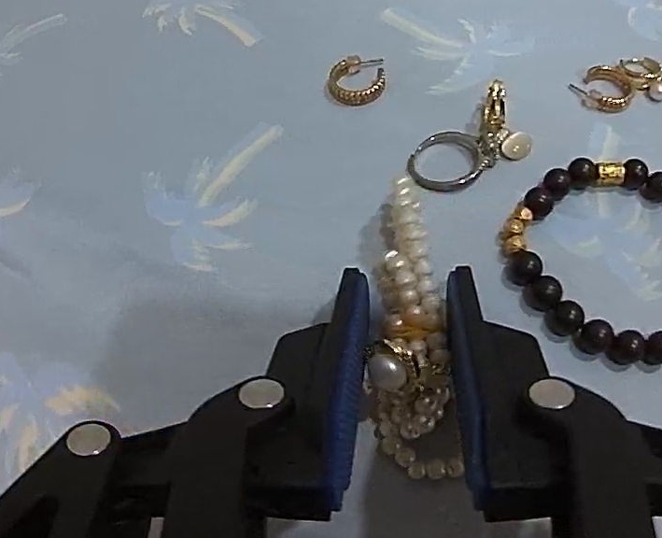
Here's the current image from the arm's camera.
> How much more remote from the camera is point (30, 138) than point (645, 302), in mm? A rough figure will do.
around 48 mm
> How much more remote from the camera is point (364, 35) than point (578, 309), in mm? A rough figure will do.
around 60 mm
> Distance of point (196, 187) from the lens, in mm? A rough figure will do.
around 160 mm
> Is it more than 280 mm from the camera to point (28, 346)? True or false?
false
> What's the distance to point (228, 252) from the camera position, in mm? A rough figure will do.
around 148 mm
> In three-dimensional space, how far apart are point (578, 309) and point (28, 346), in mm? A rough figure will do.
around 139 mm
> Work out how far point (364, 35) is from point (196, 187). Measure in mm. A rough figure will do.
around 78 mm
